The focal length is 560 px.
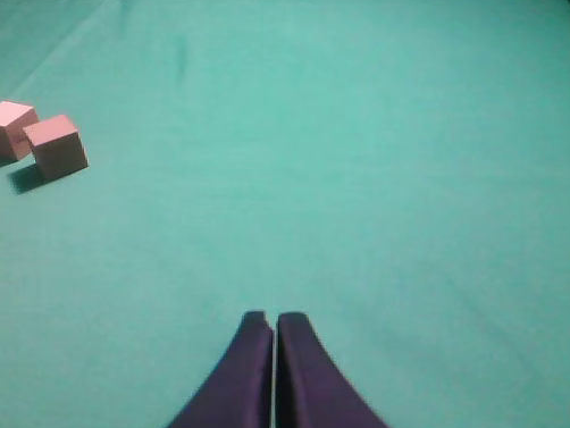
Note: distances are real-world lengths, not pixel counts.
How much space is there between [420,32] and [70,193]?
1.191 ft

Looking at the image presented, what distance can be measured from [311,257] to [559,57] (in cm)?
32.3

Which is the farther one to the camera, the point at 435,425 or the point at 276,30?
the point at 276,30

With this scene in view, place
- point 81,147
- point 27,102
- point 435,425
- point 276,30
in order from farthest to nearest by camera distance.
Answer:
point 276,30 → point 27,102 → point 81,147 → point 435,425

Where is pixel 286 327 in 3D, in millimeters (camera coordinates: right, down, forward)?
(0, 22, 107)

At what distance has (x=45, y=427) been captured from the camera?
245 mm

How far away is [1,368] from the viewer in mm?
268

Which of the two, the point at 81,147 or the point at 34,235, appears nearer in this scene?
the point at 34,235

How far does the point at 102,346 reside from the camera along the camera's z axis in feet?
0.903

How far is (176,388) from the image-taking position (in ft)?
0.840

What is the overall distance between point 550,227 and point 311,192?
141 millimetres

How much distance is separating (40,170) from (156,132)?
0.087 metres

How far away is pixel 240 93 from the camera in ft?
1.526

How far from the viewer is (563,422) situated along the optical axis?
238 mm

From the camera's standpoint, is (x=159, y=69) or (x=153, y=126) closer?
(x=153, y=126)

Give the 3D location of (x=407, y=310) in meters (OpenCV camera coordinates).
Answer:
(0.061, 0.048, 0.285)

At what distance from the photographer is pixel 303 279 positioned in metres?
0.303

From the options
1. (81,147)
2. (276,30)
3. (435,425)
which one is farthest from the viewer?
(276,30)

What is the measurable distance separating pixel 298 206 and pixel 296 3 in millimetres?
359

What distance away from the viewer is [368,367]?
0.856ft

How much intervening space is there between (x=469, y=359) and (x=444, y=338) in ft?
0.047

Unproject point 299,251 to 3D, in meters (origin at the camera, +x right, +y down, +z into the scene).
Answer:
(0.008, 0.021, 0.320)

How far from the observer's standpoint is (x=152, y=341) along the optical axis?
276mm
